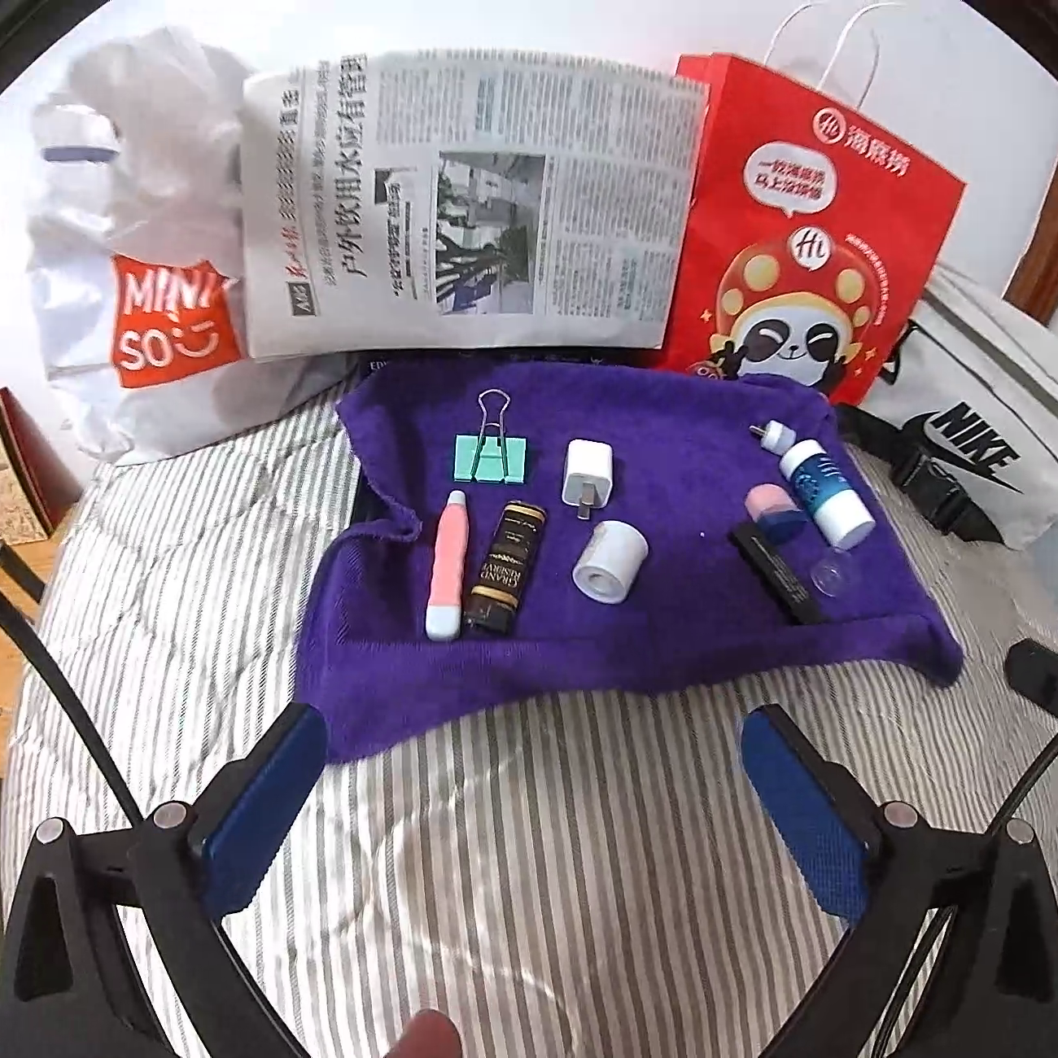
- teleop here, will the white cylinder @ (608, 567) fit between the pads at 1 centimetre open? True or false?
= False
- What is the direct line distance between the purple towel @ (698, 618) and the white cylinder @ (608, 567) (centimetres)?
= 6.2
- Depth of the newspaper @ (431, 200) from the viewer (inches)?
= 8.9
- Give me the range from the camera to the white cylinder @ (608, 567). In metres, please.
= 0.238
